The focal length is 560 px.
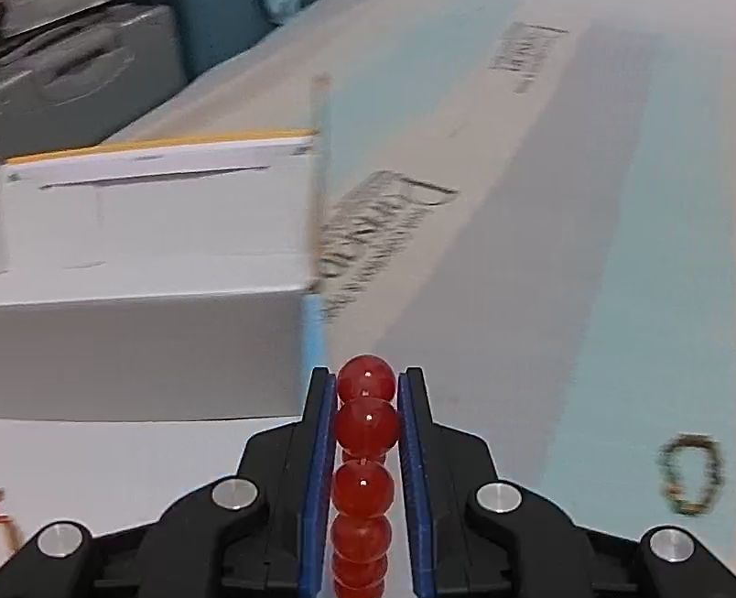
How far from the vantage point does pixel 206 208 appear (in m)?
0.53

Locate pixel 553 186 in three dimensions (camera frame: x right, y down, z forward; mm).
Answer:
(217, -129, 625)

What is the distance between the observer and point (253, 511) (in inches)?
2.86

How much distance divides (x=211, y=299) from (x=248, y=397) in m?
0.09

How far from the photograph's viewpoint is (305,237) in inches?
21.08

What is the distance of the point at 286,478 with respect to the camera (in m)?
0.08

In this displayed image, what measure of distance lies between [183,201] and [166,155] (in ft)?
0.16

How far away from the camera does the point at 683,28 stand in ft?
3.12

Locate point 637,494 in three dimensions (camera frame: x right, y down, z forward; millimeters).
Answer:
(179, 134, 332)

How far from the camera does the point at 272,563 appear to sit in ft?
0.22

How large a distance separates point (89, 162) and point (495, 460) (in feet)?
1.52

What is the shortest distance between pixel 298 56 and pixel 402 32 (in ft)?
0.73

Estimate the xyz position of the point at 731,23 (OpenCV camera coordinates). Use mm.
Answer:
(760, -554, 887)

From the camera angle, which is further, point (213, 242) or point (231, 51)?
point (231, 51)

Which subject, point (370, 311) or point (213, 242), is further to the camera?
point (213, 242)

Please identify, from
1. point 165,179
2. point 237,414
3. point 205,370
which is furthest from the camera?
point 165,179

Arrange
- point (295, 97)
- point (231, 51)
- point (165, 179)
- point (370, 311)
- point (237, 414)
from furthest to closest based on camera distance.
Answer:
point (231, 51) → point (295, 97) → point (165, 179) → point (370, 311) → point (237, 414)

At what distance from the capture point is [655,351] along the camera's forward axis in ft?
1.41

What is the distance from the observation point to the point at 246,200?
1.731 ft

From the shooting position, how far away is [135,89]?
87.4 cm

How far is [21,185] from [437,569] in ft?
1.95

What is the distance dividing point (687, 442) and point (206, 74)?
37.81 inches

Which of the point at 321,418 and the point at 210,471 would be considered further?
the point at 210,471
